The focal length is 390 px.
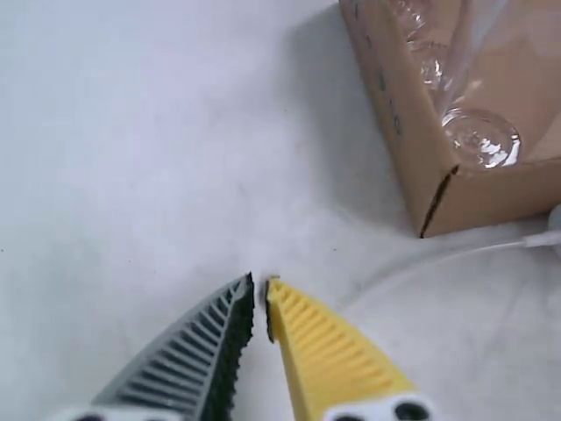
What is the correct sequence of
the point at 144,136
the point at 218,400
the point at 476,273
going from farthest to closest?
the point at 144,136
the point at 476,273
the point at 218,400

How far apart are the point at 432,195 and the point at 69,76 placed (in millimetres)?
226

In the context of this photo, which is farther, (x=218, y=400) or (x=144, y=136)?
(x=144, y=136)

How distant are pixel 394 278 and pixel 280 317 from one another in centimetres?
6.2

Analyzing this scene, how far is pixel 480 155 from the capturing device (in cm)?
17.1

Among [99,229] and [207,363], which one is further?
[99,229]

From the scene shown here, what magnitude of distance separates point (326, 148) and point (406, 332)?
0.09m

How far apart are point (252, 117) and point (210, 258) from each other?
80mm

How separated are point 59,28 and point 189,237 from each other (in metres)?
0.20

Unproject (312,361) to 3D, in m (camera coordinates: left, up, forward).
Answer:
(-0.008, -0.036, 0.096)

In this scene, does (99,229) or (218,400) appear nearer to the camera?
(218,400)

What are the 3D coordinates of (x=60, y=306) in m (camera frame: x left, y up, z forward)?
(0.095, -0.041, 0.170)

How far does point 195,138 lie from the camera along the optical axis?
0.20 m

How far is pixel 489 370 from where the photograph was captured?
0.458 ft

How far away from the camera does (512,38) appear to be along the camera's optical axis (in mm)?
211

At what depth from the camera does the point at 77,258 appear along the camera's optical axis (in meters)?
0.18

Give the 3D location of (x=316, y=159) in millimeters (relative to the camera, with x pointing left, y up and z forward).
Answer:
(-17, 25, 188)

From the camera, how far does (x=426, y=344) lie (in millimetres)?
145

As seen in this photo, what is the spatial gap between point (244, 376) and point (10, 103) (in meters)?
0.22

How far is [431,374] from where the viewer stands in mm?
140

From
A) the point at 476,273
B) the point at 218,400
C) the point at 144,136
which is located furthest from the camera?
the point at 144,136

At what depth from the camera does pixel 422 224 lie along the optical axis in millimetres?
152

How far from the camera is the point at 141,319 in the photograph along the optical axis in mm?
163
